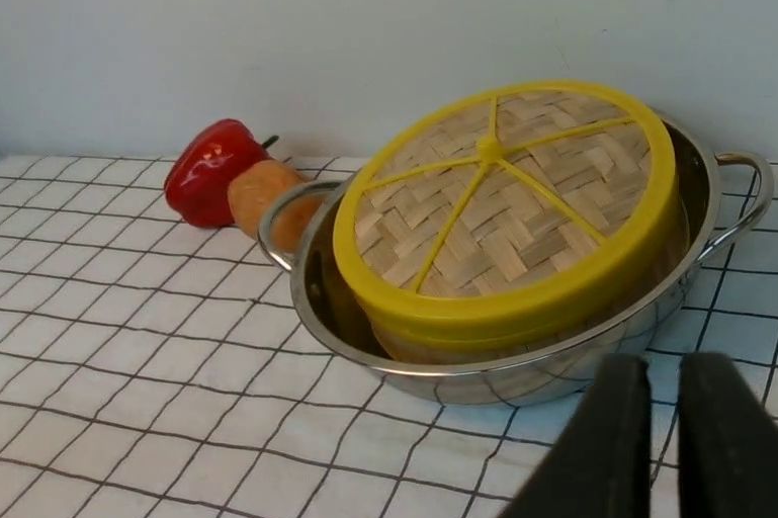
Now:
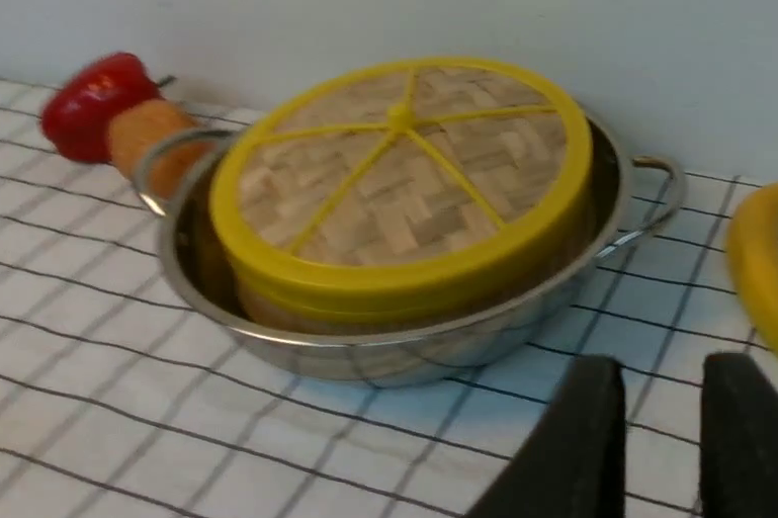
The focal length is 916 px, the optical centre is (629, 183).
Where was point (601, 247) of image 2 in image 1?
[701, 248]
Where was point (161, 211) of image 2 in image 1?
[288, 266]
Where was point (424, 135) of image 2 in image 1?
[514, 162]
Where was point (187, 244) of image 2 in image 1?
[320, 293]
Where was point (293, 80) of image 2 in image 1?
[389, 124]
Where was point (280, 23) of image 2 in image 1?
[370, 73]
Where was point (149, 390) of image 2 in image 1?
[311, 433]
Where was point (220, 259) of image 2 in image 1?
[351, 304]
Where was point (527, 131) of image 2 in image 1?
[610, 144]
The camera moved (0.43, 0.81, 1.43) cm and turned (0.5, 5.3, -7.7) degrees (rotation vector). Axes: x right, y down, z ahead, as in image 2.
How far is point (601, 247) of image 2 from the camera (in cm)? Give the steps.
In image 1: (701, 248)
Lens distortion: small
Corrected for the turn = (701, 248) rotated by (-0.5, -5.3, 7.7) degrees = (607, 259)
Parallax in y = 259 - 247 = 12 px
Pixels from centre = 259 - 183 = 76 px
Depth = (focal length * move down - pixels from centre * move ahead) / parallax = (916 * 0.81 - 76 * 1.43) / 12 = (741.96 - 108.68) / 12 = 633.28 / 12 = 52.8 cm
